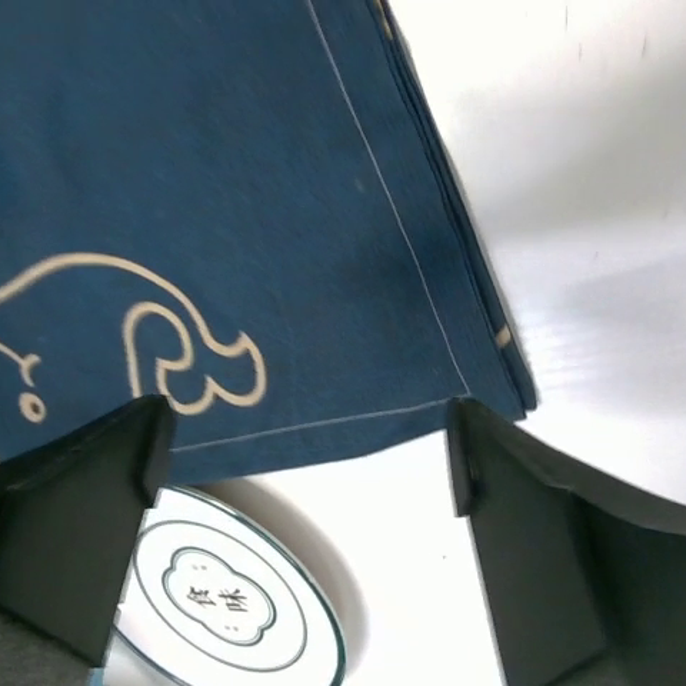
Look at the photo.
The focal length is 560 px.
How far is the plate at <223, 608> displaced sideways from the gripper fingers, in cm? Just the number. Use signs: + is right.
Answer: -5.7
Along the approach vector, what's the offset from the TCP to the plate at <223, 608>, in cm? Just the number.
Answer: 1.1
